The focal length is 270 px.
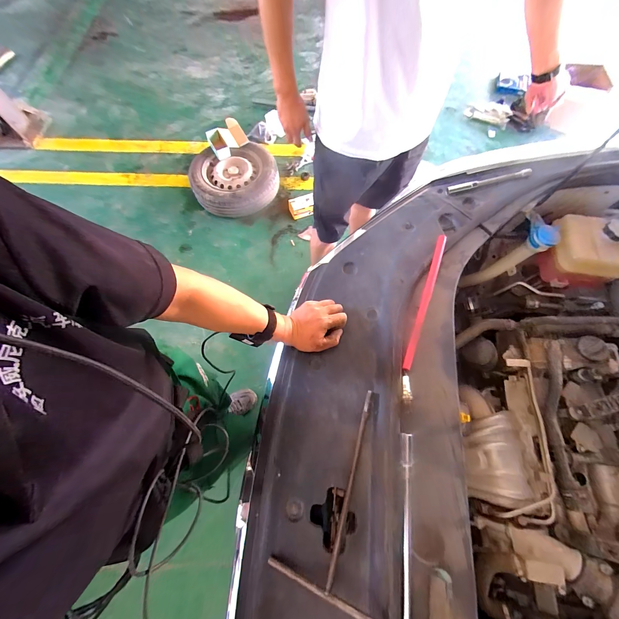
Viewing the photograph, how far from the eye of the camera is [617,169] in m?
0.564

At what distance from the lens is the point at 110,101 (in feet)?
6.125

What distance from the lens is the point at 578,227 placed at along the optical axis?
0.597 m

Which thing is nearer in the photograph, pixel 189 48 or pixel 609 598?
pixel 609 598

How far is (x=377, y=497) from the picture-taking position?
1.383 feet

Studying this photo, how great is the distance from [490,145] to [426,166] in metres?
0.701

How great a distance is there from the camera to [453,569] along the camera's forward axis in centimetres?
36.4

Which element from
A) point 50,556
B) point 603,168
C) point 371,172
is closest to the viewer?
point 50,556

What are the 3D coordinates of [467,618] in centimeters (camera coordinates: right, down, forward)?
(20.2, 39.5, 34.3)

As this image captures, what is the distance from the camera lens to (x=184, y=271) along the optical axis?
0.360 meters

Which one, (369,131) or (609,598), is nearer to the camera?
(609,598)

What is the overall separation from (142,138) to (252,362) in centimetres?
172.1

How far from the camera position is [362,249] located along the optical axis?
614 millimetres

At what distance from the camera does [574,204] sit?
2.203ft

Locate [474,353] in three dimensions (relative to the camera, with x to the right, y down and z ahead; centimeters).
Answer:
(41.6, 11.0, 67.7)

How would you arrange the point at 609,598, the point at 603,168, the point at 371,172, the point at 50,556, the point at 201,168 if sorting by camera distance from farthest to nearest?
the point at 201,168 > the point at 371,172 > the point at 603,168 > the point at 609,598 > the point at 50,556

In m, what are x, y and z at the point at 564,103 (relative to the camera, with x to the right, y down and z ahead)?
(1.746, -1.411, 1.839)

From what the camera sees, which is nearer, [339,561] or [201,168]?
[339,561]

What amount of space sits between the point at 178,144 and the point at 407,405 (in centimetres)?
211.1

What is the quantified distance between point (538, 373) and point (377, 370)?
0.433 m

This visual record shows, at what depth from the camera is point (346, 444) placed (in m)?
0.457

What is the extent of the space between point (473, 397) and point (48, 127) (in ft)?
9.413

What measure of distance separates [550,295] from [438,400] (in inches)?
18.54
